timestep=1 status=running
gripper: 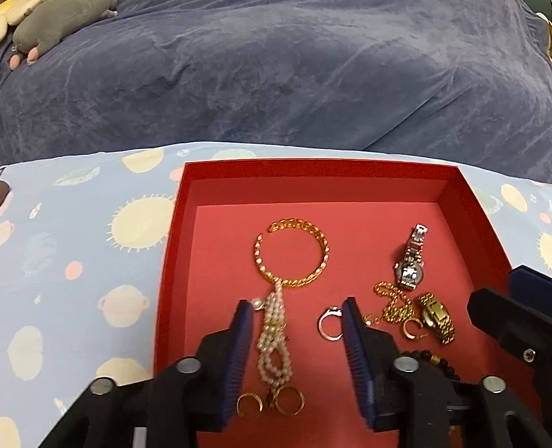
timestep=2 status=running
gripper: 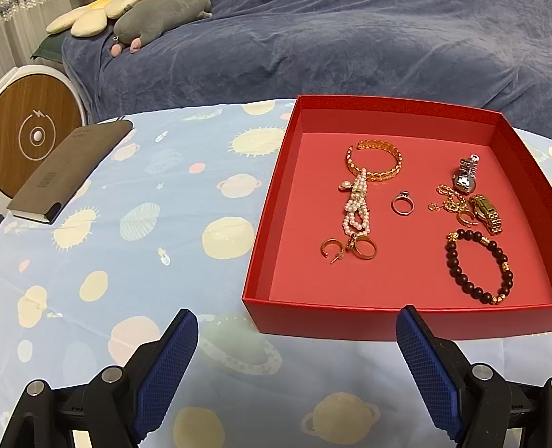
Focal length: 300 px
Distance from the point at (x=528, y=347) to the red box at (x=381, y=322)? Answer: 0.126 m
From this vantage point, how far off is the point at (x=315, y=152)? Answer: 0.307 m
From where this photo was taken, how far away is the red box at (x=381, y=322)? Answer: 0.149 m
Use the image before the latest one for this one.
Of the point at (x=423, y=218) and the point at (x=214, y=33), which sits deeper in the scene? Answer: the point at (x=214, y=33)
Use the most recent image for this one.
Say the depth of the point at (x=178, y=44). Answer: 0.800 m
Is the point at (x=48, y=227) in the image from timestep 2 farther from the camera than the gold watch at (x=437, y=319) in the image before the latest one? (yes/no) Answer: yes
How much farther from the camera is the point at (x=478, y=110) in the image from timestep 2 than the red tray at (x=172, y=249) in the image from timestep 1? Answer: 0.079 m
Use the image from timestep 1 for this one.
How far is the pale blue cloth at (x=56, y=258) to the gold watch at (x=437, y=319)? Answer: 0.321 m
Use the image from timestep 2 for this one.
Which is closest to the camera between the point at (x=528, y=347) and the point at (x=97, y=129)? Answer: the point at (x=528, y=347)
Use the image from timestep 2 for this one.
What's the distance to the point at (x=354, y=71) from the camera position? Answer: 0.695 m
